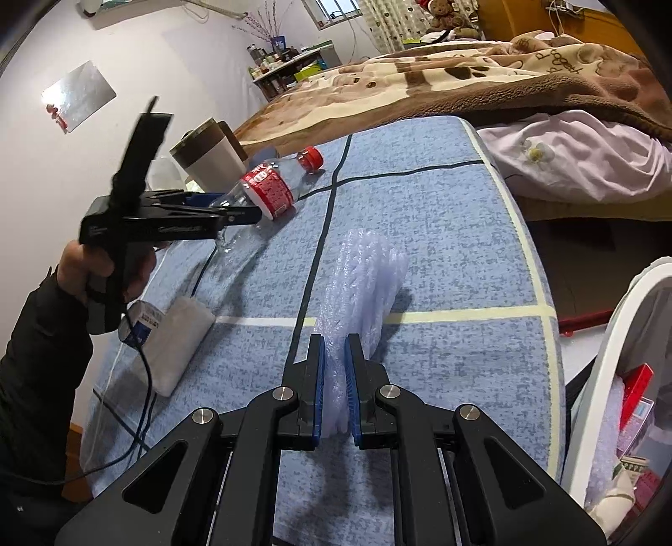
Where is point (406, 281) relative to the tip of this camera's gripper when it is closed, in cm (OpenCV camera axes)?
(4.8, -3.5, 3.3)

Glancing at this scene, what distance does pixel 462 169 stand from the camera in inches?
7.83

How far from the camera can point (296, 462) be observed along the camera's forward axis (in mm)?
122

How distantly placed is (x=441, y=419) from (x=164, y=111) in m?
1.856

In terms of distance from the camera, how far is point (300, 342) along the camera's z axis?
0.562ft

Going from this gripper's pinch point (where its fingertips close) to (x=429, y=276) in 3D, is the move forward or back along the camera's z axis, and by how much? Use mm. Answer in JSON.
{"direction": "forward", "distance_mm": 26}

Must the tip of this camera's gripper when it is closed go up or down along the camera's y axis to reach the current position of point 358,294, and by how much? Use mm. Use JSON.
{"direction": "up", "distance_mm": 29}

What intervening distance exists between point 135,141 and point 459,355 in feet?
0.902

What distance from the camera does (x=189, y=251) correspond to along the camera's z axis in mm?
346

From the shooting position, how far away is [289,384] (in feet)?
0.276

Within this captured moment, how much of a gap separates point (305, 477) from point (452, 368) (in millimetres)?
101

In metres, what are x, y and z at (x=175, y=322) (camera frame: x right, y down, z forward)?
(-0.141, 0.040, 0.205)

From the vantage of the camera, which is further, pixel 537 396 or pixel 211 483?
pixel 537 396

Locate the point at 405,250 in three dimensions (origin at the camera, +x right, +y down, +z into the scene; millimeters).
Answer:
(54, -20, 176)

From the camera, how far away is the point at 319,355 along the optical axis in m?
0.100

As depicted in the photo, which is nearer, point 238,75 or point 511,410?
point 511,410

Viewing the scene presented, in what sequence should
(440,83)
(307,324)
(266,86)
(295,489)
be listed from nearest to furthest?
(295,489) < (307,324) < (440,83) < (266,86)

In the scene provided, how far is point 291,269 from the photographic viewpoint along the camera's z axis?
21.9cm

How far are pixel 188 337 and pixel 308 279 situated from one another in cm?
12.4

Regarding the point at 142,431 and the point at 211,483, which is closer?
the point at 211,483

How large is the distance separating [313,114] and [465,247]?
704mm

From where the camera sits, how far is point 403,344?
0.139 m

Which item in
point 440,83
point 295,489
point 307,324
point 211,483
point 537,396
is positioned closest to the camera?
point 211,483

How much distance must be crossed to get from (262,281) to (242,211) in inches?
2.54

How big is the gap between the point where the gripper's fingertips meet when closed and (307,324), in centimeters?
5.0

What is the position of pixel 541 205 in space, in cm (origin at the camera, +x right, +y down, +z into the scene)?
(38.0, -13.2, 33.5)

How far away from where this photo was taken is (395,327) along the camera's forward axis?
0.147 m
